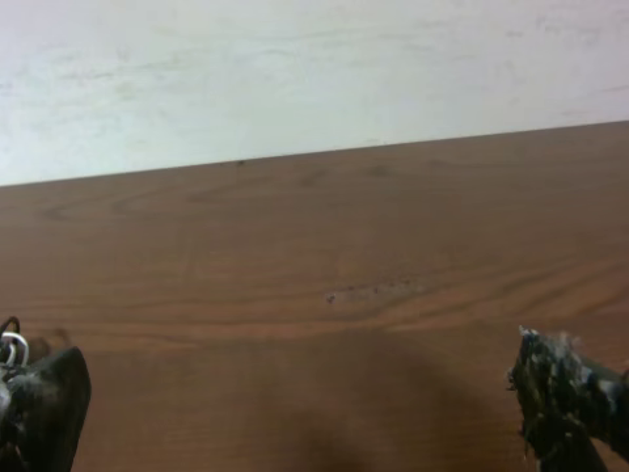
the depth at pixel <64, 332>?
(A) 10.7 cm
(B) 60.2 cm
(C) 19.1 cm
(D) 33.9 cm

(D) 33.9 cm

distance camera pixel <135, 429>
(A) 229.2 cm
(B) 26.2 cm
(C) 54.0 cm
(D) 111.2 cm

(B) 26.2 cm

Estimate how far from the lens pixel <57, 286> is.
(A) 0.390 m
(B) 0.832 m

(A) 0.390 m

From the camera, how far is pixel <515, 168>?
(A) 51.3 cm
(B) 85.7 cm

(A) 51.3 cm

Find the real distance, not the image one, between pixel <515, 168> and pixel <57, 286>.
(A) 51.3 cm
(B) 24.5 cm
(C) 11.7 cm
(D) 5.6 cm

(A) 51.3 cm

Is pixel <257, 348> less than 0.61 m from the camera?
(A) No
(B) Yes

(B) Yes

